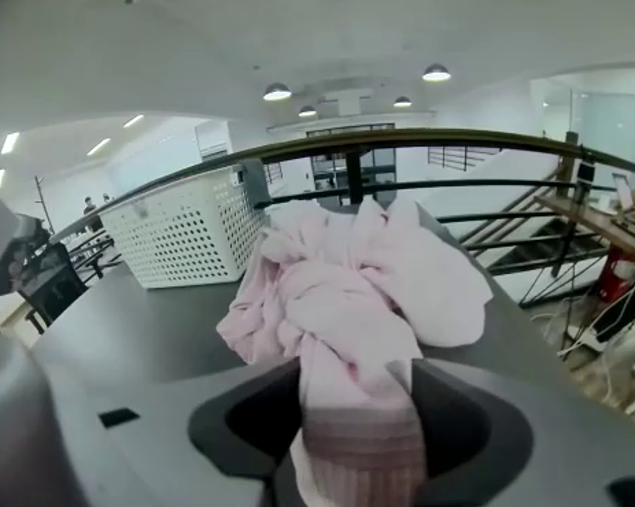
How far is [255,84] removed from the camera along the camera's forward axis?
4070 mm

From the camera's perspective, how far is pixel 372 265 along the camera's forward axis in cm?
14.4

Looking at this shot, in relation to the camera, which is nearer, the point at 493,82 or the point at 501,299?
the point at 501,299

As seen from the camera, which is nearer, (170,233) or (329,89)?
(170,233)

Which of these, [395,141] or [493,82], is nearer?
[395,141]

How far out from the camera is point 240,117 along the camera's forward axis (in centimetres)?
456.6

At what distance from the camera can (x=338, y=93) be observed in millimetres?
4771

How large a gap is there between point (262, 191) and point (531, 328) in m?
0.549

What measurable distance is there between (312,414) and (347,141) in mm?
846

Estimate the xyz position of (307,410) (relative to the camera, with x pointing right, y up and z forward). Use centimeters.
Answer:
(-0.8, -8.4, 9.7)

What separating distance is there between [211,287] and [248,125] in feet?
20.841

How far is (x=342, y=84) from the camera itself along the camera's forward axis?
14.691ft

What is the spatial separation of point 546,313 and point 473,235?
1693 millimetres

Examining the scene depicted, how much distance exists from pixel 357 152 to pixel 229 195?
0.585 m

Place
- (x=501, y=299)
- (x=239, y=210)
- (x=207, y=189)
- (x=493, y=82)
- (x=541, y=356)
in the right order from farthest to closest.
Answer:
(x=493, y=82) > (x=239, y=210) > (x=207, y=189) > (x=501, y=299) > (x=541, y=356)

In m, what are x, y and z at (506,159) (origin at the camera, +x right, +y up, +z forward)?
(2.259, 1.207, 1.756)

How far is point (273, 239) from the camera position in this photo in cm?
17.5

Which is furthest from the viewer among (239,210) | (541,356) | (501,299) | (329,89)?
(329,89)

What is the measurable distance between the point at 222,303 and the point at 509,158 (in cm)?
313.6

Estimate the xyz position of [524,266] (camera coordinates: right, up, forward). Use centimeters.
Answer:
(131.0, -8.1, 91.7)

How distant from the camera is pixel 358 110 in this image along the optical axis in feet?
17.093

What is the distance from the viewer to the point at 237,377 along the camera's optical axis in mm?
81

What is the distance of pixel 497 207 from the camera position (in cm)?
198.9
